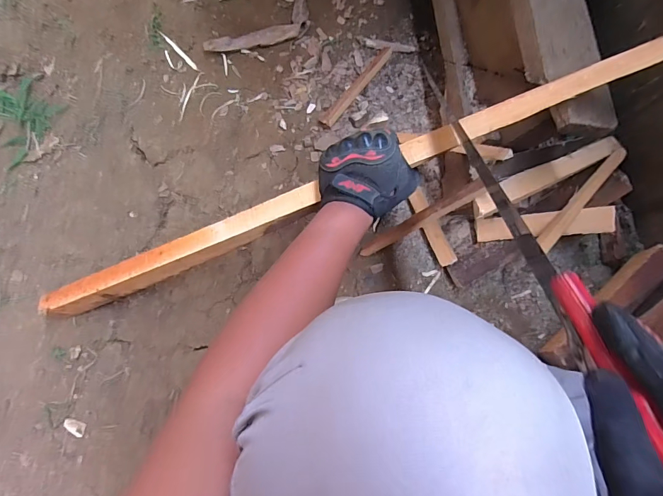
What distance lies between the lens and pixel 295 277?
380 mm

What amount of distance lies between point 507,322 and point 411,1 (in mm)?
616

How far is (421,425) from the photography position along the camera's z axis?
0.445 feet

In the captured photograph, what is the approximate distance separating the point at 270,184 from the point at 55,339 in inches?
16.58

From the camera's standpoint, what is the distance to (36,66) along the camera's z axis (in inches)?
27.51

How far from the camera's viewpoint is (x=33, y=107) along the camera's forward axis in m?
0.69

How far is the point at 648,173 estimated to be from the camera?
0.64 meters

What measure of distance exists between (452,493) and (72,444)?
0.68 metres

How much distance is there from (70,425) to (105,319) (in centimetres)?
16.6

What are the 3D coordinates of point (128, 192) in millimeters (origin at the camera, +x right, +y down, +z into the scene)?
(-342, -93, 660)

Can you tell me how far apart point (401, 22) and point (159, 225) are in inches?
22.69

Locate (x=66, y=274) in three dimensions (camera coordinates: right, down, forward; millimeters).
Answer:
(-436, 43, 644)

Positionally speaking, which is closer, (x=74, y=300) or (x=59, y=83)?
(x=74, y=300)

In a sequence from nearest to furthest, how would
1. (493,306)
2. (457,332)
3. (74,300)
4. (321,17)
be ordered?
(457,332) < (74,300) < (493,306) < (321,17)

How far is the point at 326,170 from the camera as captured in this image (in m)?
0.47

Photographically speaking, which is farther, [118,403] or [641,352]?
[118,403]

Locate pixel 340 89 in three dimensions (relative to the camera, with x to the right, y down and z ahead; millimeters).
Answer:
(15, -283, 699)

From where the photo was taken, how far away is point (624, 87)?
0.65 m

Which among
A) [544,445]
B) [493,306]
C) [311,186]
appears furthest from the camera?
[493,306]

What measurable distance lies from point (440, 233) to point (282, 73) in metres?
0.40

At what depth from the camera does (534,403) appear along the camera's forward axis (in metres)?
0.14

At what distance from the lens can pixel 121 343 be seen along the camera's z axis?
0.62 metres

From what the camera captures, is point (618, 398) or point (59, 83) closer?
point (618, 398)
